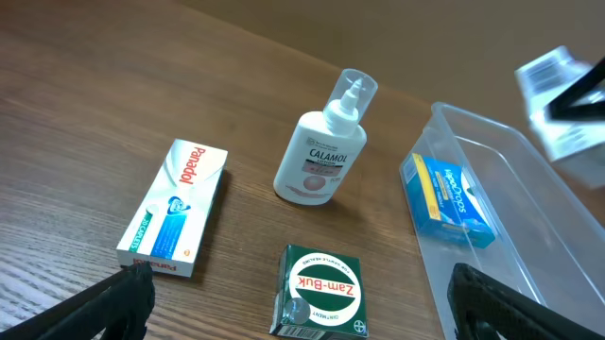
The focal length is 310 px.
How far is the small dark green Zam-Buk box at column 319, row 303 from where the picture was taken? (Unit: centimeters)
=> I'd estimate 21.8 centimeters.
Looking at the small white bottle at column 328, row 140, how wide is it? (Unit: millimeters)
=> I'd estimate 60 millimeters.
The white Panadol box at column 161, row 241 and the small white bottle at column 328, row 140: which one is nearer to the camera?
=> The white Panadol box is nearer.
